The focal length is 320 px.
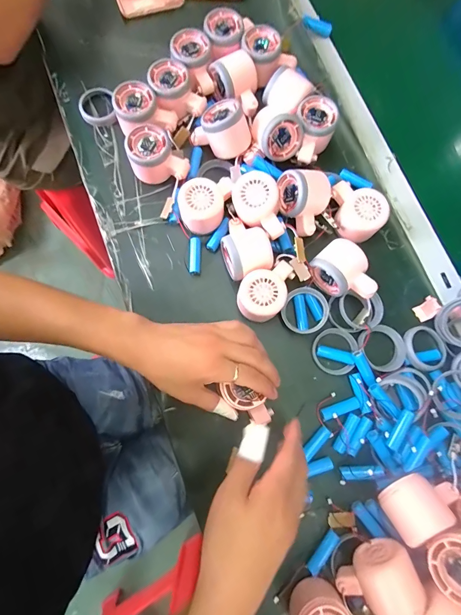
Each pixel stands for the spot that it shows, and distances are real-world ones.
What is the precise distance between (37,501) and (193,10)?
2.396 ft

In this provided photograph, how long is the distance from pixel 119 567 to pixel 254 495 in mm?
1074

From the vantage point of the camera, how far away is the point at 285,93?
17.41 inches

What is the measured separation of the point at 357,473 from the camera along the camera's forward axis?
380 millimetres

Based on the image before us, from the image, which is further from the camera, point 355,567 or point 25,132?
point 25,132

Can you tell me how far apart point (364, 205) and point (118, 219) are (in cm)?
33.2

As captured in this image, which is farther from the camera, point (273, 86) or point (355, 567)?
point (273, 86)

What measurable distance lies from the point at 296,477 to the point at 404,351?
0.221 metres

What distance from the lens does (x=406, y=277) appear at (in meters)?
0.447

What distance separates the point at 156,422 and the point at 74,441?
0.442ft

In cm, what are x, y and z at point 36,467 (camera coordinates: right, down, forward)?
(-21.4, 17.6, 35.1)

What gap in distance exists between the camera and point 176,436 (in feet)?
1.302

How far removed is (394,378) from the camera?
1.296ft

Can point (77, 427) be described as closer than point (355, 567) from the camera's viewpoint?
No

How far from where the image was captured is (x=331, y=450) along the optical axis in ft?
1.306

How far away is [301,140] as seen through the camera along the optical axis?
436 mm

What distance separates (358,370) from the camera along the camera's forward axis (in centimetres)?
41.0

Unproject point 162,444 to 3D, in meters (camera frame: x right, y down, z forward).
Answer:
(-0.109, 0.218, 0.508)

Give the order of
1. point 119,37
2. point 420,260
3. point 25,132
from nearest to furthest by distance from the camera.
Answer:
point 420,260
point 119,37
point 25,132

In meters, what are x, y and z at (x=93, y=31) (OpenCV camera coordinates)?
(-0.223, -0.448, 0.517)

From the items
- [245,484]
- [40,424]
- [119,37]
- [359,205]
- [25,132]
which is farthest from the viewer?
[25,132]

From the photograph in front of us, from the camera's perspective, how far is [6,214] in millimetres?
1130

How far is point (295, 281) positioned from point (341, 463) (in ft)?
0.762
